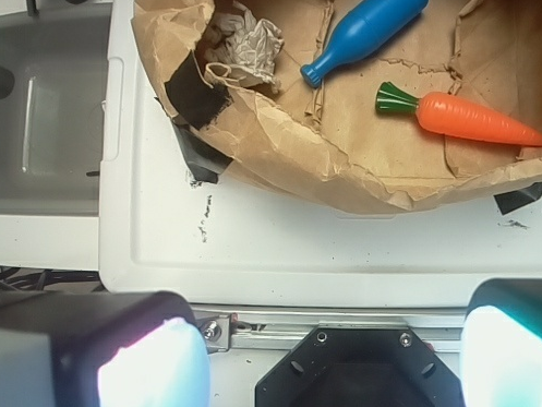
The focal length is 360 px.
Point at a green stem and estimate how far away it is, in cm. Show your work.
Position in the image: (392, 99)
Opposite edges: (376, 97), (416, 97)
Span in pixels = 416 − 376 = 40 px
True span ≈ 2.9 cm
Distance = focal length × true span / span in pixels = 360 × 2.9 / 40 = 26.1 cm
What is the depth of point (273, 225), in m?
0.274
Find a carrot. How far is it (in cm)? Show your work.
Position in the image: (444, 114)
Opposite edges: (458, 136), (466, 100)
Span in pixels = √((466 − 458)² + (136 − 100)²) = 37 px
True span ≈ 2.6 cm
Distance = focal length × true span / span in pixels = 360 × 2.6 / 37 = 25.3 cm
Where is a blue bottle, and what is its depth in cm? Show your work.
Position in the image: (398, 1)
Opposite edges: (349, 12), (378, 47)
Span in pixels = √((378 − 349)² + (47 − 12)²) = 45 px
True span ≈ 3.3 cm
Distance = focal length × true span / span in pixels = 360 × 3.3 / 45 = 26.4 cm
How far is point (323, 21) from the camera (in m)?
0.276
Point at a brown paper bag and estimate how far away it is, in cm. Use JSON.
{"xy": [529, 51], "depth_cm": 27.0}
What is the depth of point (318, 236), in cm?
27.3
